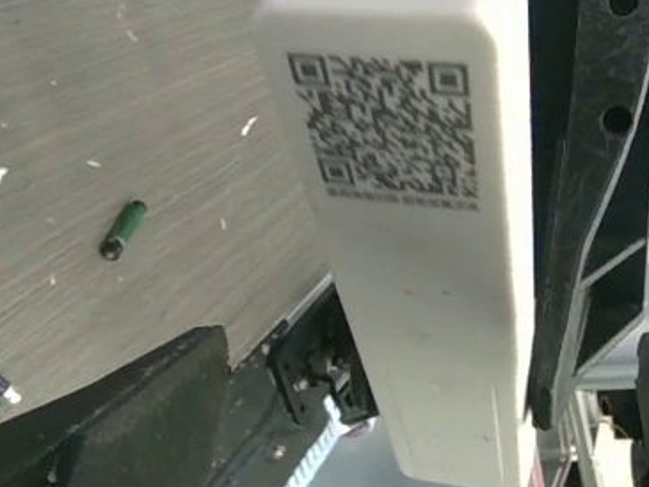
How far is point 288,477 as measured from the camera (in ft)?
2.029

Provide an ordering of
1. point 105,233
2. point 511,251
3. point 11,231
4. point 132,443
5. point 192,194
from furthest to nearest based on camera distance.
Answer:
1. point 192,194
2. point 105,233
3. point 11,231
4. point 511,251
5. point 132,443

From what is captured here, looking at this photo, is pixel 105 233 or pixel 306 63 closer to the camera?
pixel 306 63

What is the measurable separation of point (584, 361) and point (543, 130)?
63 millimetres

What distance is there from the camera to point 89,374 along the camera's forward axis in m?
0.465

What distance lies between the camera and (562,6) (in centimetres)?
20.0

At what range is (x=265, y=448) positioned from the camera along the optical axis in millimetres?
594

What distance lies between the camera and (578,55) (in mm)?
195

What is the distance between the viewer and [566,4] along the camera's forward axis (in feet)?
0.654

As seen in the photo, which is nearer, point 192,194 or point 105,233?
point 105,233

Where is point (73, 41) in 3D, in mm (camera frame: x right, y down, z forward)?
(-145, -120, 479)

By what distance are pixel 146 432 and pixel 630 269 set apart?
0.163 m

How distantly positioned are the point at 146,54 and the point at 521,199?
1.490 ft

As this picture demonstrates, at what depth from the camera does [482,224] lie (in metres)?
0.121

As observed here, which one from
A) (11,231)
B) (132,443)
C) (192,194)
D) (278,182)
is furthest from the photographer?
(278,182)

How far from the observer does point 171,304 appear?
528 millimetres

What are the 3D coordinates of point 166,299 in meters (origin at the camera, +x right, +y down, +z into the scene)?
(-0.101, 0.036, 0.524)

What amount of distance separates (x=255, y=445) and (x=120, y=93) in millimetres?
268

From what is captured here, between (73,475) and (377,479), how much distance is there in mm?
696

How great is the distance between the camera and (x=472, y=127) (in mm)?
105

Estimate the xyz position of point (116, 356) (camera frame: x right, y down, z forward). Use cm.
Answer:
(-12.2, 6.7, 48.4)

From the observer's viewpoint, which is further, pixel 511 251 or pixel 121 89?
pixel 121 89

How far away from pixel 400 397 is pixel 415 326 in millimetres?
32
